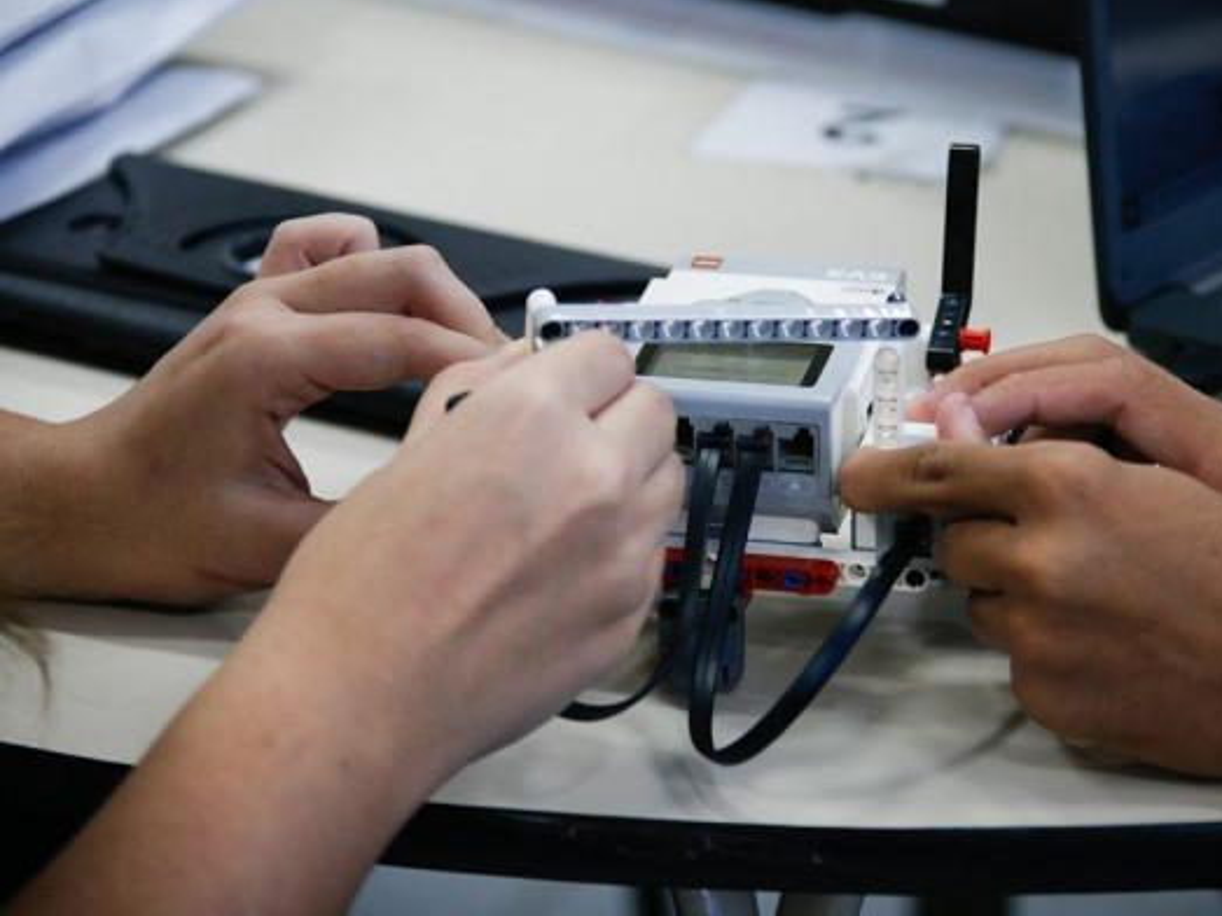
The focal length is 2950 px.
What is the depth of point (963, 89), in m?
1.098
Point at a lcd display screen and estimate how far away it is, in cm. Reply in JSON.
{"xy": [737, 363], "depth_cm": 72.6}
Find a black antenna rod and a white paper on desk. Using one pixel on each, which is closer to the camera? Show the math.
Black antenna rod: pixel (956, 258), depth ≈ 78.1 cm
White paper on desk: pixel (839, 134), depth ≈ 106.1 cm
Comparison: 78.1 < 106.1
Closer: black antenna rod
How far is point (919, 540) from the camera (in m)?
0.726
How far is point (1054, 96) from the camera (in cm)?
108.9
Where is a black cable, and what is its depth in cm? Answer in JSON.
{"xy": [723, 587], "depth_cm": 71.6}
